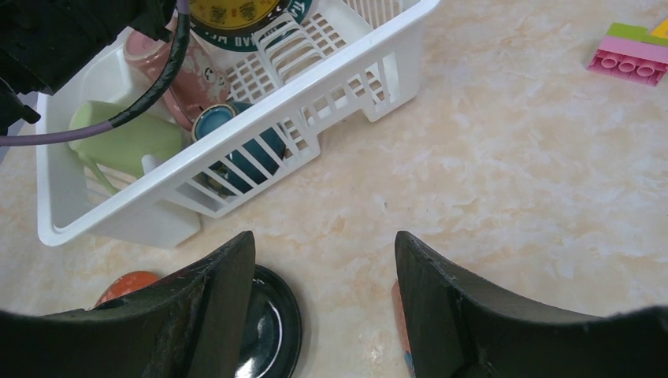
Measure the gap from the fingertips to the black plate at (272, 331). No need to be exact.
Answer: 24 cm
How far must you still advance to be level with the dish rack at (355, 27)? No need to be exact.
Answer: 41 cm
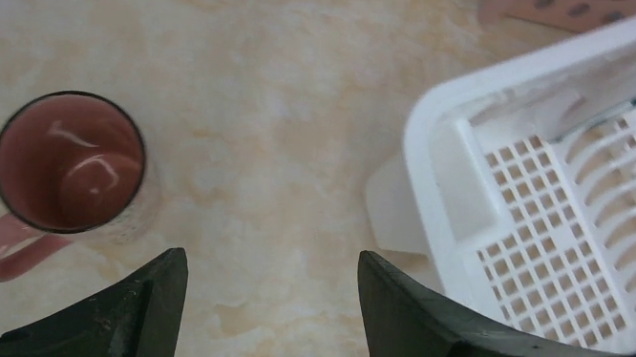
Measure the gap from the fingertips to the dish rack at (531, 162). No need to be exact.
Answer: 39 cm
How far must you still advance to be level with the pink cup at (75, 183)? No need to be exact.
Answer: 16 cm
